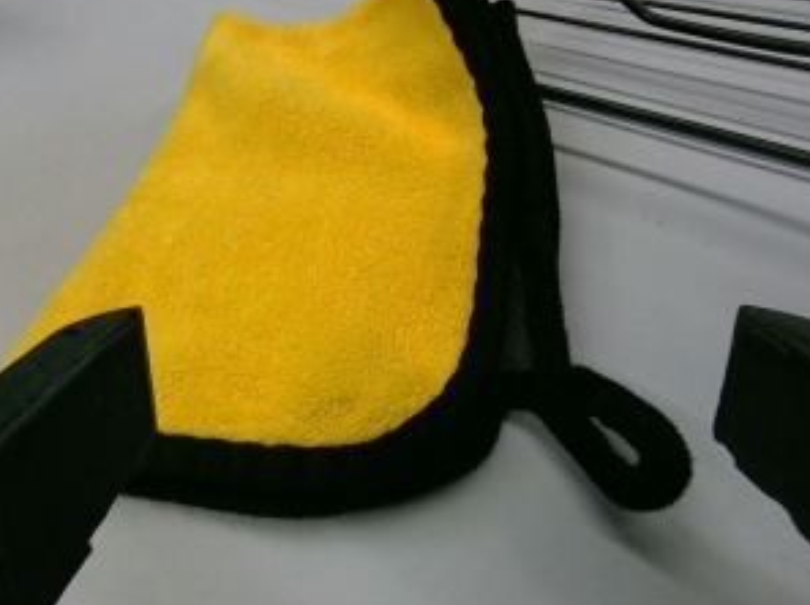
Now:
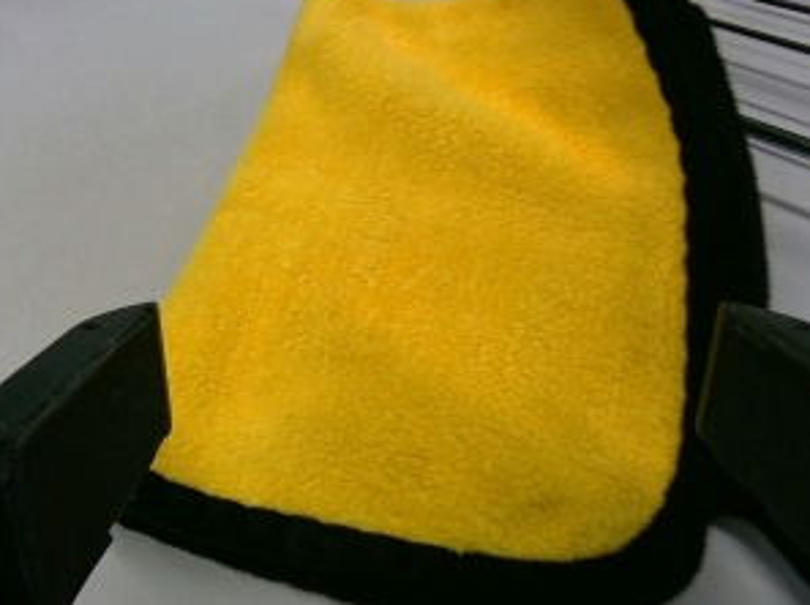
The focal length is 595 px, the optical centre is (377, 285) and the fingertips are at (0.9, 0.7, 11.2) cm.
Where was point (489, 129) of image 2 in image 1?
[344, 118]
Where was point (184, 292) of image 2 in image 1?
[79, 269]
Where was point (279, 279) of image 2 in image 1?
[160, 252]
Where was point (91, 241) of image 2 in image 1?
[23, 245]
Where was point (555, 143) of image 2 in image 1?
[400, 124]
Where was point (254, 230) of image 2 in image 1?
[146, 217]
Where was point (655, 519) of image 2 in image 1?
[431, 403]
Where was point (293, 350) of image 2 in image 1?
[164, 305]
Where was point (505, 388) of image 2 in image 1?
[331, 318]
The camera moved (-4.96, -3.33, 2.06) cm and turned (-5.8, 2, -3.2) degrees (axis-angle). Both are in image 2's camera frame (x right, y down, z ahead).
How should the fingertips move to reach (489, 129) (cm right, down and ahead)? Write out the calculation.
Same point in image 1: (344, 118)
Lens distortion: small
With the camera's turn undone = (344, 118) rotated by (5.8, -2, 3.2) degrees = (333, 48)
Shift in x = 333 − 489 = -156 px
Pixels from centre = 333 − 377 = -44 px
Depth = (focal length × move right − pixels from centre × move ahead) / shift = (595 × (-4.96) − (-44) × 2.06) / (-156) = (-2951.2 − (-90.64)) / (-156) = -2860.56 / (-156) = 18.3 cm
Right of the camera = (x − centre x) × depth / focal length = (489 − 377) × 18.3 / 595 = 3.4 cm
Down from the camera = (y − centre y) × depth / focal length = (129 − 285) × 18.3 / 595 = -4.8 cm
Offset = (right, down, depth) − fingertips = (3.4, -4.8, 18.3) − (0.9, 0.7, 11.2) = (2.5, -5.5, 7.1) cm
Would the fingertips close on that exact spot? no
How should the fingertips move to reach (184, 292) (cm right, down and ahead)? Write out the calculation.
Same point in image 1: (79, 269)
Lens distortion: small
With the camera's turn undone = (79, 269) rotated by (5.8, -2, 3.2) degrees = (53, 190)
Shift in x = 53 − 184 = -131 px
Pixels from centre = 53 − 377 = -324 px
Depth = (focal length × move right − pixels from centre × move ahead) / shift = (595 × (-4.96) − (-324) × 2.06) / (-131) = (-2951.2 − (-667.44)) / (-131) = -2283.76 / (-131) = 17.4 cm
Right of the camera = (x − centre x) × depth / focal length = (184 − 377) × 17.4 / 595 = -5.6 cm
Down from the camera = (y − centre y) × depth / focal length = (292 − 285) × 17.4 / 595 = 0.2 cm
Offset = (right, down, depth) − fingertips = (-5.6, 0.2, 17.4) − (0.9, 0.7, 11.2) = (-6.5, -0.5, 6.2) cm
Would the fingertips close on that exact spot? no
